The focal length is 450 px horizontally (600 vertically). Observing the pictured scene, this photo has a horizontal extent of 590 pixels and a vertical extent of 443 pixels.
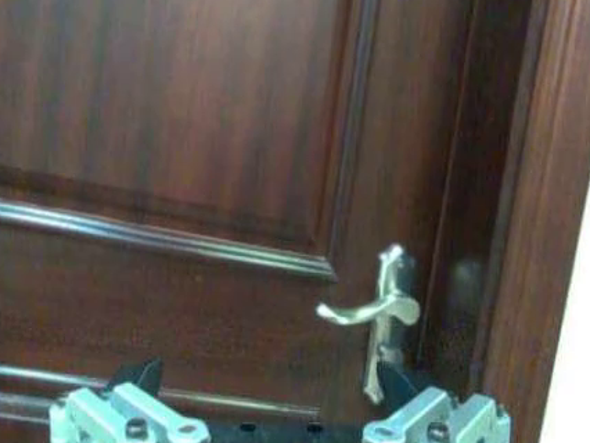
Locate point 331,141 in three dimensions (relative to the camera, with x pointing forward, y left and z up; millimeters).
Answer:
(520, -41, 68)

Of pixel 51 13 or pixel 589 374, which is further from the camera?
pixel 589 374

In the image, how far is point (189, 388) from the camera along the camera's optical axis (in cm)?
51.4

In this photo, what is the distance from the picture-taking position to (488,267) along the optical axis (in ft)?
1.566

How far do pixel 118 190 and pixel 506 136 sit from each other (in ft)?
1.329

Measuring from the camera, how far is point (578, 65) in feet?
1.460

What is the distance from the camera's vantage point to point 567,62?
1.458 ft

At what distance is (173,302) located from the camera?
1.638 feet

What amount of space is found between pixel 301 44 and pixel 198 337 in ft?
0.894

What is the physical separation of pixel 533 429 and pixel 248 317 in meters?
0.301

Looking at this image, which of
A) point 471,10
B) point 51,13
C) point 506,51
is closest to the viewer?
point 51,13

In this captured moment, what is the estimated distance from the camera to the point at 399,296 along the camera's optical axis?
0.504m

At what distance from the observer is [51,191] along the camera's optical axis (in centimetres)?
46.3

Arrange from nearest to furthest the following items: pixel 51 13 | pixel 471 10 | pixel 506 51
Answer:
pixel 51 13
pixel 506 51
pixel 471 10

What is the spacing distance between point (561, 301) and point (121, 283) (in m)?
0.449

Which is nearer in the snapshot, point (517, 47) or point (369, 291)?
point (517, 47)

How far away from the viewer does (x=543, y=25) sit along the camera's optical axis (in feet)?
1.475

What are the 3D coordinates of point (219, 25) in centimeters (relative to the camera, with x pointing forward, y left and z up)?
(48.3, 8.2, 15.9)

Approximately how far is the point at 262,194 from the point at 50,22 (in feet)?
0.864

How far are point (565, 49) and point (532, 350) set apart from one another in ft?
0.709

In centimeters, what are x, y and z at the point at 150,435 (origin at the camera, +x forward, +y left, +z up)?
(13.3, 4.4, -4.9)

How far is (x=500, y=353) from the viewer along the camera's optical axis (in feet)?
1.512

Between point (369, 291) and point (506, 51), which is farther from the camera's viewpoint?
point (369, 291)
